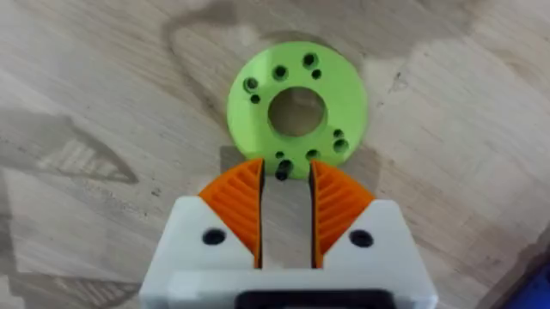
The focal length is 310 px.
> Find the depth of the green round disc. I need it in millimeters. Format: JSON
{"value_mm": 187}
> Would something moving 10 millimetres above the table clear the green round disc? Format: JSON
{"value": false}
